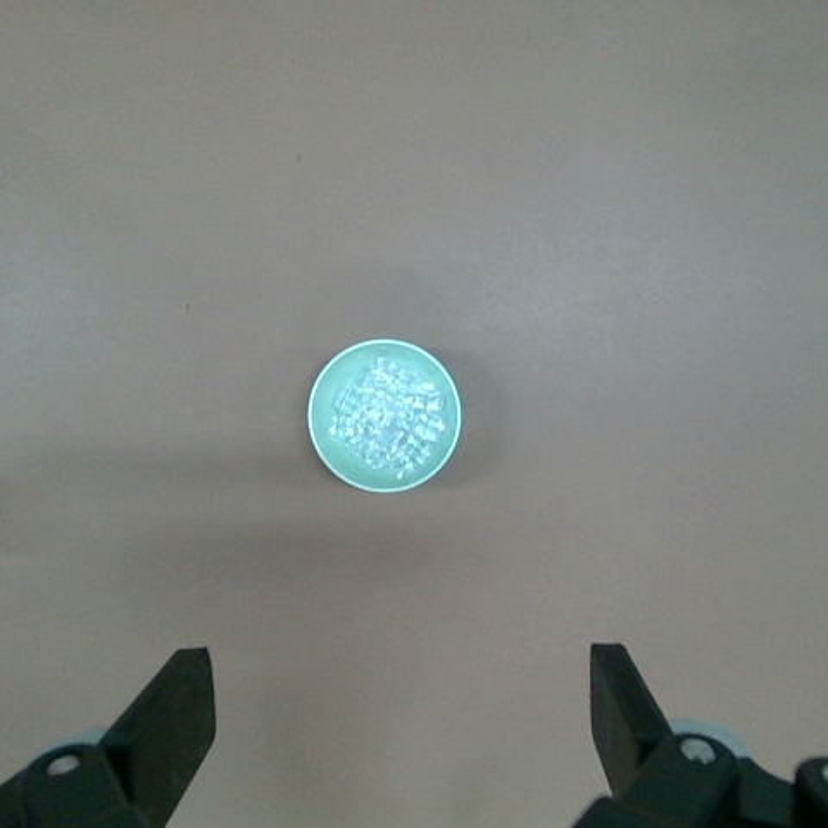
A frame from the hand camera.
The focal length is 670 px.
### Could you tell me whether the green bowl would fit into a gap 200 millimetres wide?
Yes

